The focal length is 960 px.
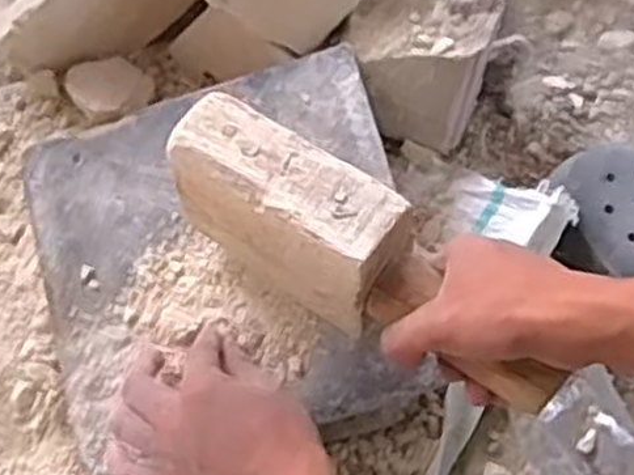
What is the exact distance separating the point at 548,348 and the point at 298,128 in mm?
264

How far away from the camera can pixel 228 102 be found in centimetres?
54.0

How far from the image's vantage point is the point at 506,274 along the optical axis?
48.3 centimetres

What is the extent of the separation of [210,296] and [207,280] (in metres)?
0.01

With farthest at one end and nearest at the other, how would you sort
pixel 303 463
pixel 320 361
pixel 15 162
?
pixel 15 162
pixel 320 361
pixel 303 463

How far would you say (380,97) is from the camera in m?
0.69

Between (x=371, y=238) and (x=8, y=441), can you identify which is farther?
(x=8, y=441)

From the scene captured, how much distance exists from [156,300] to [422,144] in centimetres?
22.1

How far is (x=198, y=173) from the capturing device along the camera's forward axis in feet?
1.78

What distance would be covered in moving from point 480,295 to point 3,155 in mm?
395

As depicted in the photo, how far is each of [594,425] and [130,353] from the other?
1.025 feet

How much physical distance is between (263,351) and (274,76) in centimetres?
19.1

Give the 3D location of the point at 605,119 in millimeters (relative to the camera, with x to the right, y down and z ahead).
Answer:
(224, -91, 737)

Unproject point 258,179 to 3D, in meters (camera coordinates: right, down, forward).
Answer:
(-0.031, -0.031, 0.520)

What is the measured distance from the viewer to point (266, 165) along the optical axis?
0.52 meters

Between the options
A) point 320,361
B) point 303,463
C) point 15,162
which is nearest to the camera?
point 303,463

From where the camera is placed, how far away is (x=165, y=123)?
0.67 meters

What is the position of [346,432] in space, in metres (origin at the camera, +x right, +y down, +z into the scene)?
(0.020, 0.129, 0.631)

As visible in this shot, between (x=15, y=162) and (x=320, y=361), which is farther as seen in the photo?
(x=15, y=162)

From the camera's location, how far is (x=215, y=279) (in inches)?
24.83

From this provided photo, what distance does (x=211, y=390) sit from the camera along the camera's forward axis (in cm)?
52.8

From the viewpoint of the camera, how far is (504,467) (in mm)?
649

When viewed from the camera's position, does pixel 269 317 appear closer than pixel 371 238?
No
